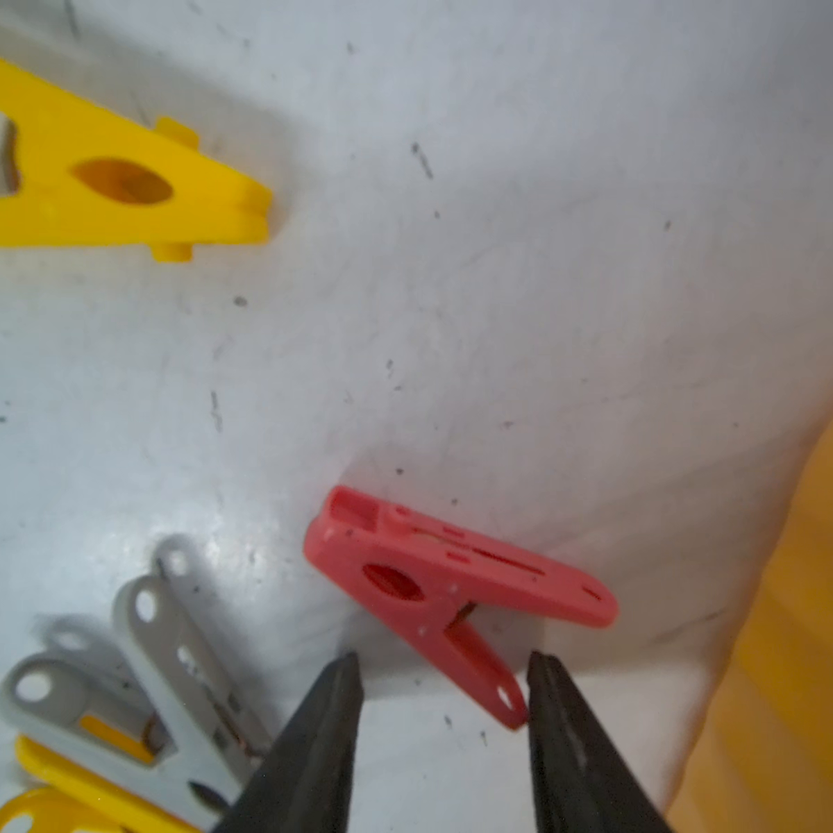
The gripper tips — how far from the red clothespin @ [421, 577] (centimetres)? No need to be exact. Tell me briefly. Straight-line range from the fingertips to the red clothespin @ [421, 577]: 3 cm.
